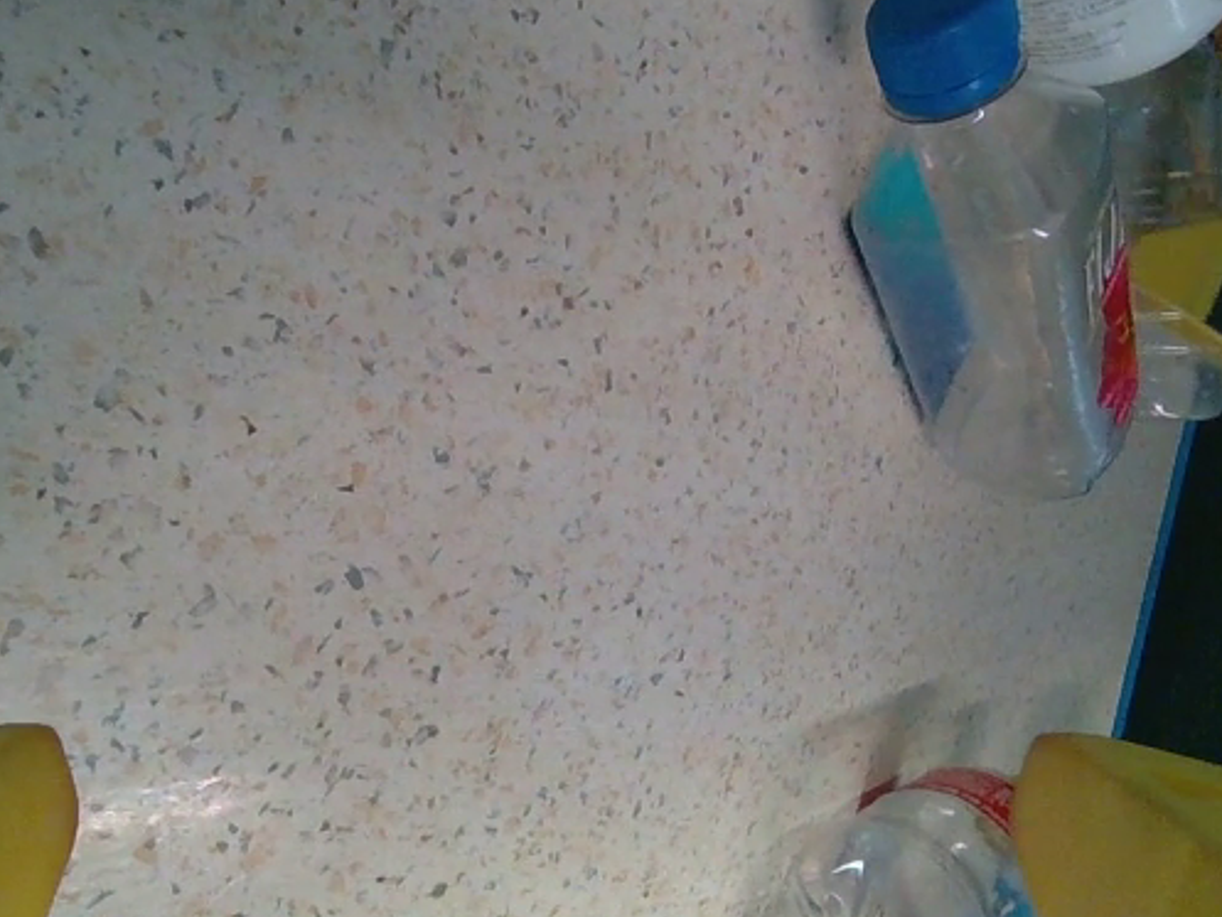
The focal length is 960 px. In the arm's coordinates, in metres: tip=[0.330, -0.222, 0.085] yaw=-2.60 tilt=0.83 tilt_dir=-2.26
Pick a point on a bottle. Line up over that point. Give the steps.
Bottle: at (987, 224)
Where the gripper would land: (193, 585)
Gap right in the picture ≈ 0.179 m
Gap up in the picture ≈ 0.052 m
Picture right, in the arm's axes = (cos(yaw), sin(yaw)) = (cos(-2.60), sin(-2.60)) = (-0.857, -0.516)
Picture up, in the arm's axes = (-sin(yaw), cos(yaw)) = (0.516, -0.857)
Move = gap right × picture right + gap up × picture up = 0.179 × (-0.857, -0.516) + 0.052 × (0.516, -0.857) = (-0.127, -0.137) m
Target = tip + move = (0.330, -0.222) + (-0.127, -0.137) = (0.203, -0.359) m
Distance to move = √((-0.127)² + (-0.137)²) = 0.187 m
Lined up before moving (within 0.02 m)? 0.187 ≥ 0.02, so no
